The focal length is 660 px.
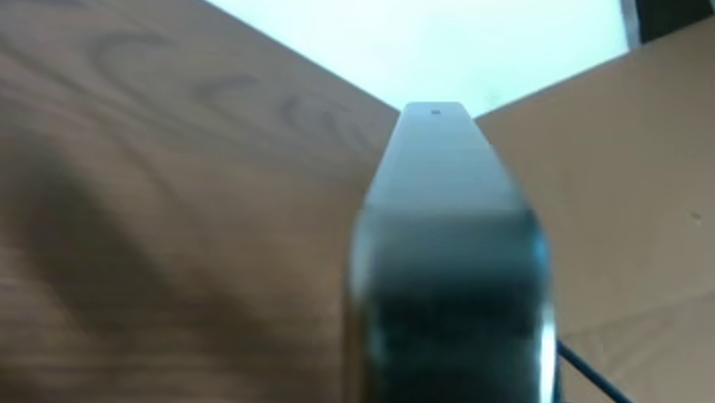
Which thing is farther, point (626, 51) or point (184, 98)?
point (626, 51)

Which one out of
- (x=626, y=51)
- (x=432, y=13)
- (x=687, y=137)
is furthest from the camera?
(x=626, y=51)

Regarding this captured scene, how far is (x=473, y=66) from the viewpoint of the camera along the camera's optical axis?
3.162 ft

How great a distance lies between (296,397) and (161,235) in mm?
168

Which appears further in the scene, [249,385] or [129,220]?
[249,385]

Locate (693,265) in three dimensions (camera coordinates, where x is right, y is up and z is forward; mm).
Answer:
(520, -98, 962)

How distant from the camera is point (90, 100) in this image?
460 millimetres

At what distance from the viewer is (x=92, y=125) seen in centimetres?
45.2

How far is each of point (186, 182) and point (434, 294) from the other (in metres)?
0.482

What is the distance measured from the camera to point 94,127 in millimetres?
453

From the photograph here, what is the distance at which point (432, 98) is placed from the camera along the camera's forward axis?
41.19 inches

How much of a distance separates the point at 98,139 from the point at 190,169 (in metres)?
0.084

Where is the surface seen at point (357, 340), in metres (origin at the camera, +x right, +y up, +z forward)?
(0.000, -0.011, 0.052)

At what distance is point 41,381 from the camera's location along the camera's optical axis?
347 millimetres

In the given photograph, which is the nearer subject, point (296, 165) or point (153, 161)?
point (153, 161)

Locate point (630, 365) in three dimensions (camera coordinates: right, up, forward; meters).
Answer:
(0.431, -0.258, 0.984)

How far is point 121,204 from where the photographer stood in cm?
44.5

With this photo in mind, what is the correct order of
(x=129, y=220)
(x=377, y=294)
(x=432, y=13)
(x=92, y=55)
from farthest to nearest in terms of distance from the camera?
(x=432, y=13)
(x=92, y=55)
(x=129, y=220)
(x=377, y=294)

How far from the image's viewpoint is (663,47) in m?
1.029

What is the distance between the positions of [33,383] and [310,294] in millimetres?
291

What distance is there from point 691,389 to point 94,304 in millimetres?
884

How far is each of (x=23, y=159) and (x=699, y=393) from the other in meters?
0.942

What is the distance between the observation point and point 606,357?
1003mm
